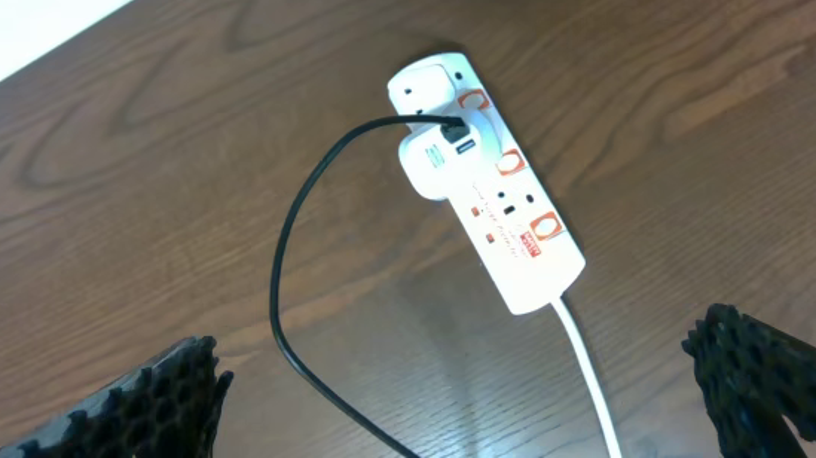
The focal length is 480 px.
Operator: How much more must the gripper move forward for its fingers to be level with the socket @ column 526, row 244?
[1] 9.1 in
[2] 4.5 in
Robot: [1] 9.1 in
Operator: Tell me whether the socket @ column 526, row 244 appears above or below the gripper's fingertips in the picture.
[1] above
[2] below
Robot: [1] above
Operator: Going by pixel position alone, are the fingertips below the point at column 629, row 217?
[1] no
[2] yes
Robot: [2] yes
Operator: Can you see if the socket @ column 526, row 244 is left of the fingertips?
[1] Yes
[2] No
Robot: [2] No
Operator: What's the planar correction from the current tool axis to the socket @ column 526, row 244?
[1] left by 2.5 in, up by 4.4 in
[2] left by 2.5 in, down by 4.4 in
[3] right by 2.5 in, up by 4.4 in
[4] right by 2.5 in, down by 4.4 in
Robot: [4] right by 2.5 in, down by 4.4 in
